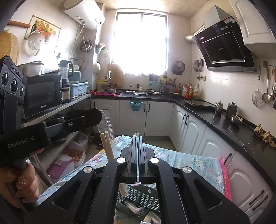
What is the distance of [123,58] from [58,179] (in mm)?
2109

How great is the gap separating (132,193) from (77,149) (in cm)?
101.7

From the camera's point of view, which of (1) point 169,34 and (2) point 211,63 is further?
(1) point 169,34

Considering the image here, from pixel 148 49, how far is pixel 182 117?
58.68 inches

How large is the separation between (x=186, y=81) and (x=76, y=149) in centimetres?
218.5

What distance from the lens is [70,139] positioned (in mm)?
908

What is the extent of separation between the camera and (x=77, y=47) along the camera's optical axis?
130.2 cm

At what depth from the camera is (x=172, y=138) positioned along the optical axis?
1548mm

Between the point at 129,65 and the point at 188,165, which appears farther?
the point at 129,65

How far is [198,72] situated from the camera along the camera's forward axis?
1.62 metres

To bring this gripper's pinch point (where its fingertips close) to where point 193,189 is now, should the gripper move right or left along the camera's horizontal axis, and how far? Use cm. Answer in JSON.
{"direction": "right", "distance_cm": 3.3}

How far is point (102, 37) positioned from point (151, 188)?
2348mm

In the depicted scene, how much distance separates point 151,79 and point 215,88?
1.18 meters

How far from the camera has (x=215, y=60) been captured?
99.0 centimetres

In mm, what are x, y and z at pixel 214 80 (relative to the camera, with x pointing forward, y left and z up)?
(1235, -1158, 502)

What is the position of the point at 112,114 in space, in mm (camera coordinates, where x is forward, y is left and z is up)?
(1565, 366, -16)

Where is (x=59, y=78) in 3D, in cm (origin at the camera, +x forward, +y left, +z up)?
(65.4, 62.9, 27.9)

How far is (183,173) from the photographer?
0.06 meters

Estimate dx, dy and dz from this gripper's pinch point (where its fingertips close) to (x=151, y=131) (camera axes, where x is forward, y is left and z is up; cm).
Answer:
(155.6, -24.0, -26.5)

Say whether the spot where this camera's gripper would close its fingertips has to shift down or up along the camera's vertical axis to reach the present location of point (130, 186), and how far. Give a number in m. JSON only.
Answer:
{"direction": "down", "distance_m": 0.203}

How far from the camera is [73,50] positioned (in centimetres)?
122.5

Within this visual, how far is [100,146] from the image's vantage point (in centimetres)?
147.9

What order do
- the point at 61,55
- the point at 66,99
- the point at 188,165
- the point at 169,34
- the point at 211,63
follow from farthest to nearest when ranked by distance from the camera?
the point at 169,34 → the point at 211,63 → the point at 61,55 → the point at 66,99 → the point at 188,165

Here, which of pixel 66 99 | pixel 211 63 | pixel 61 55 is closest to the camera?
pixel 66 99

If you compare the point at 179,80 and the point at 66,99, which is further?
the point at 179,80

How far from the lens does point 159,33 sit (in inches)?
68.07

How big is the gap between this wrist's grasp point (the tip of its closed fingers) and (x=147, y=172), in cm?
6.0
